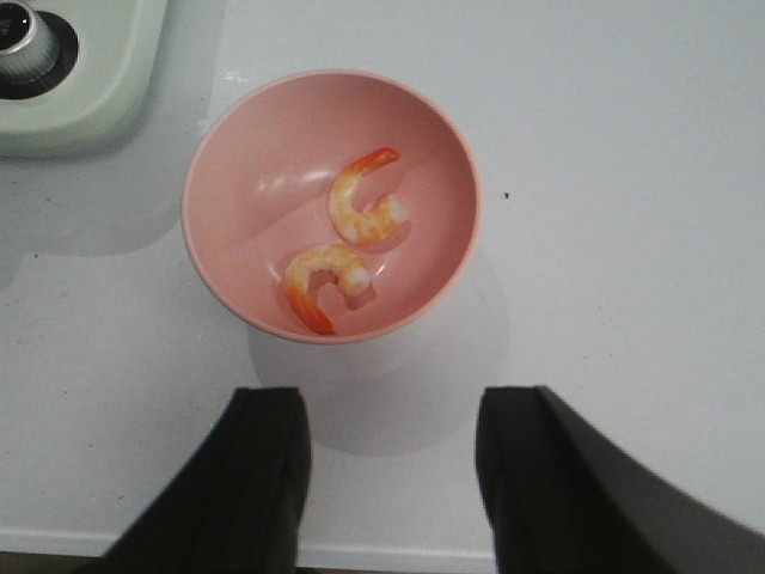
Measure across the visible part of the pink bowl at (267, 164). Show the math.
Actual size ≈ 13.3 cm
Edge pixels: (182, 206), (479, 206)
Size in pixels = 479 − 182 = 297 px
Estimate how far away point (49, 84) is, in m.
0.282
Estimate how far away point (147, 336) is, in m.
0.306
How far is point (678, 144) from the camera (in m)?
0.343
